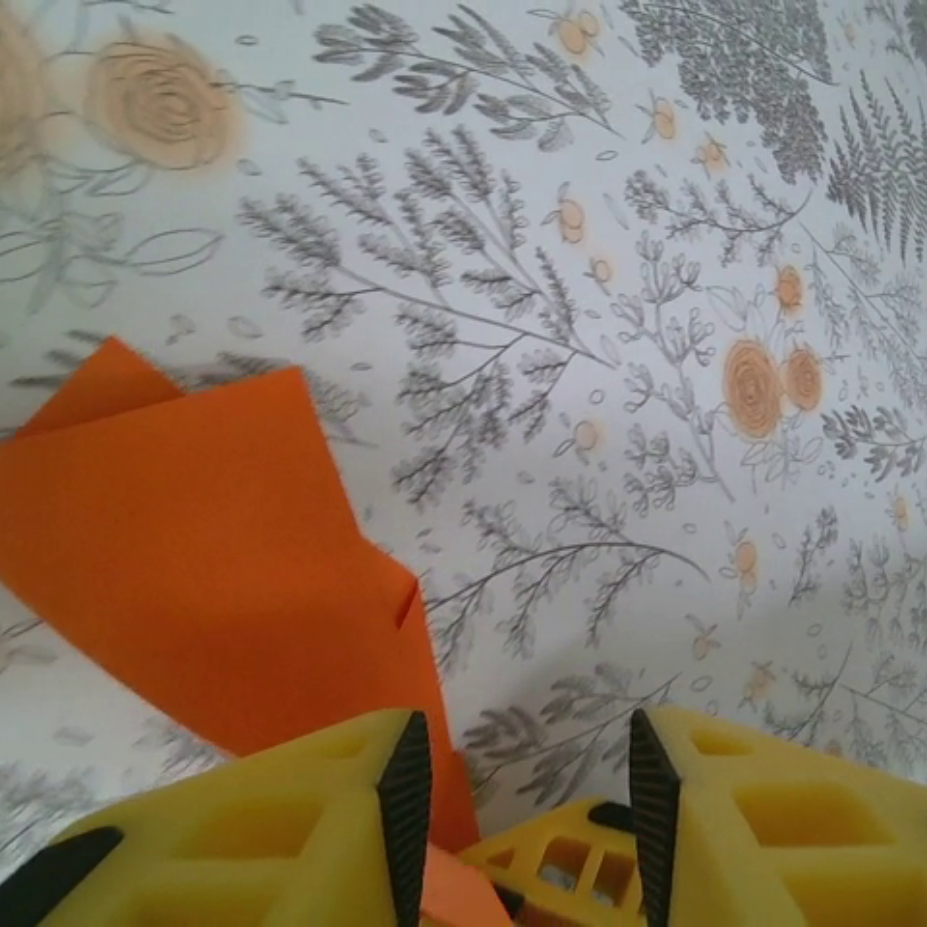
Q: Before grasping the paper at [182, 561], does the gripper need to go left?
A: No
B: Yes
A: B: Yes
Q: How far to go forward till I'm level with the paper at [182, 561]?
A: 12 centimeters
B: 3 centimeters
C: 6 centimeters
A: C: 6 centimeters
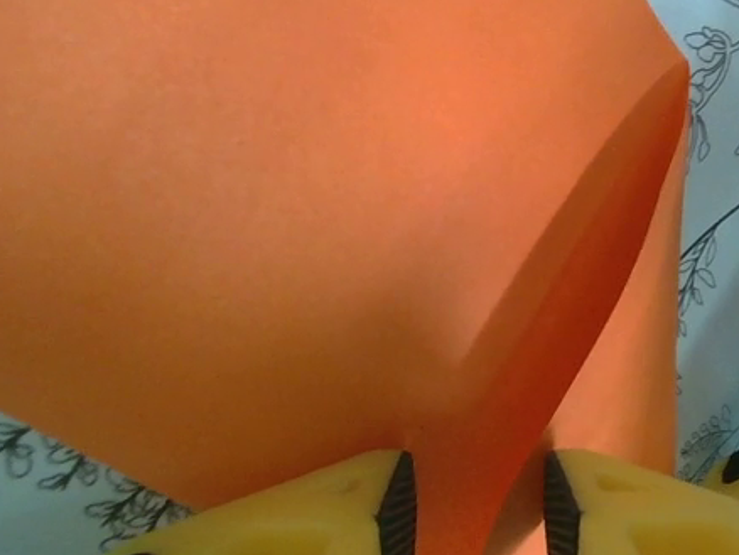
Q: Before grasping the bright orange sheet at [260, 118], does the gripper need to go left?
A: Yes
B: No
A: A: Yes
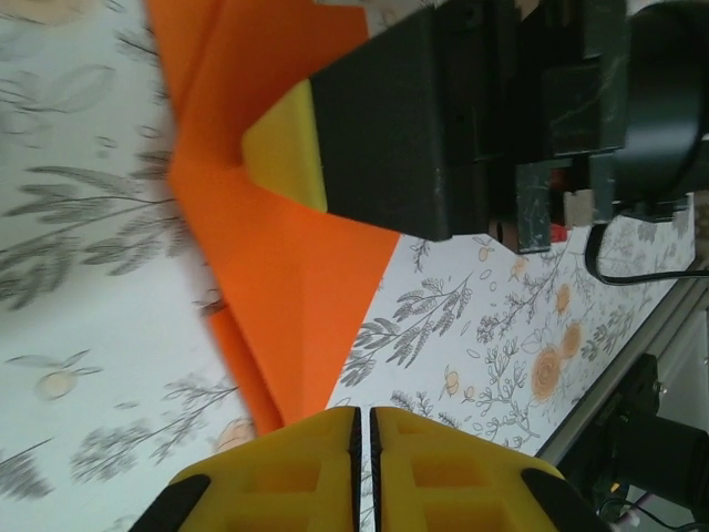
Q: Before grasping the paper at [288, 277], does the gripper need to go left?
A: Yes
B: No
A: A: Yes
